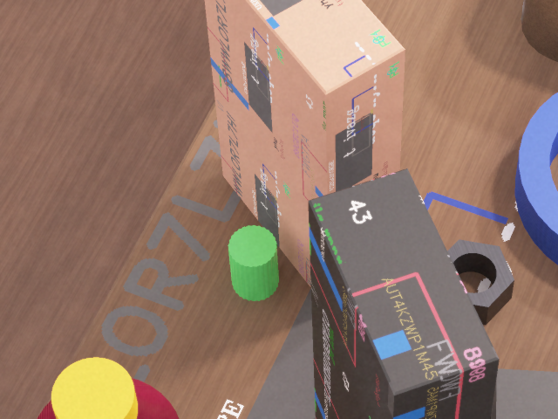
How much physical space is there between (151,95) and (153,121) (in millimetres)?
31

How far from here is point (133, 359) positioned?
82.8 cm

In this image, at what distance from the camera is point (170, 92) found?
5.860 ft

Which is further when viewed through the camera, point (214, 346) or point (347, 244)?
point (214, 346)

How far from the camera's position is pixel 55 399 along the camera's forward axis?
662 mm

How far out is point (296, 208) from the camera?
801mm

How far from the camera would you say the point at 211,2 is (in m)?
0.757

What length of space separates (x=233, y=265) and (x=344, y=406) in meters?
0.122

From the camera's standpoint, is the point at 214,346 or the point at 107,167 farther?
the point at 107,167

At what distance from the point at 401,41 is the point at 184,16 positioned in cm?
93.7

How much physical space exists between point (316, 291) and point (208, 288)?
0.493 ft

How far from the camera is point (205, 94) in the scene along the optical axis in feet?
5.852

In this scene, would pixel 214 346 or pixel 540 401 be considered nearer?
pixel 540 401

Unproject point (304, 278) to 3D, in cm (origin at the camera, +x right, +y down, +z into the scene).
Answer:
(1.2, 3.2, 84.5)

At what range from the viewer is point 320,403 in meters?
0.783

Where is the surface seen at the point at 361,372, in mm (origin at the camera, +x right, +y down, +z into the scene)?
(30, 59, 663)

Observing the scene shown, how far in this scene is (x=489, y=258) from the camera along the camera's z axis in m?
0.830

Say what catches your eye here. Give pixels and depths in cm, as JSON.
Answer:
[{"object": "box", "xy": [391, 311], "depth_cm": 63.2}]
